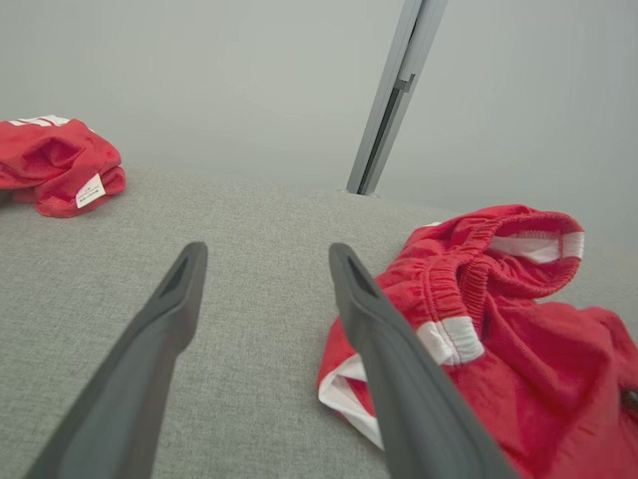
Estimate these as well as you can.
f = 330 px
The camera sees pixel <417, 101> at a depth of 0.68 meters.
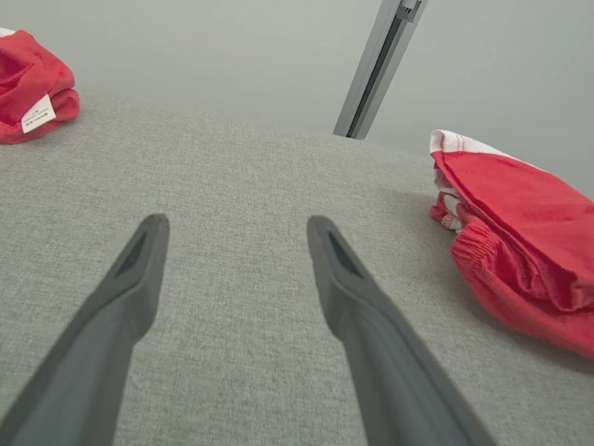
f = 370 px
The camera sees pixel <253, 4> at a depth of 0.59 meters.
